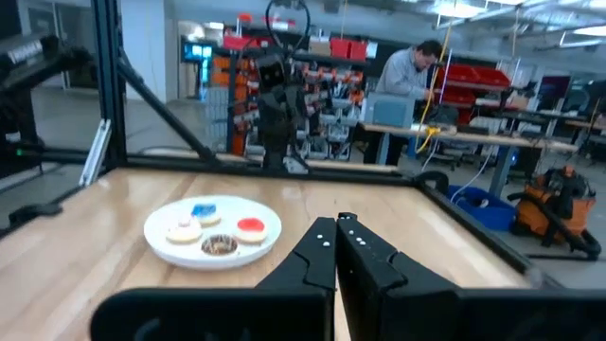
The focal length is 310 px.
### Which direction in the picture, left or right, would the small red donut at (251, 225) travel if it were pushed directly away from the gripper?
left

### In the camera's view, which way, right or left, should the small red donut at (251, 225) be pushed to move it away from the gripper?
left

